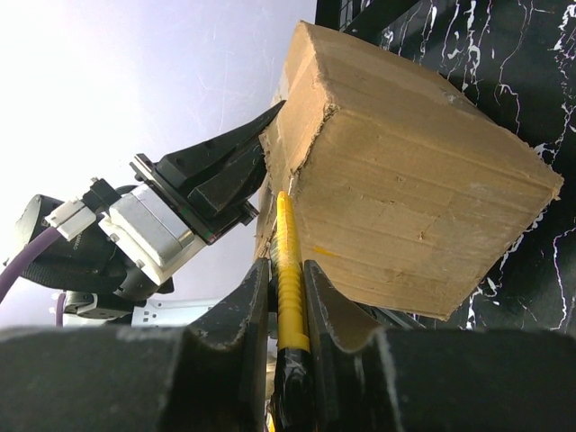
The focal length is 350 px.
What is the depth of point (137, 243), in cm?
18.7
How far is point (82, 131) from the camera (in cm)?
71.4
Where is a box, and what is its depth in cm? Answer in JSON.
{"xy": [412, 191], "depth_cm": 22.6}
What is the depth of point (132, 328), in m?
0.035
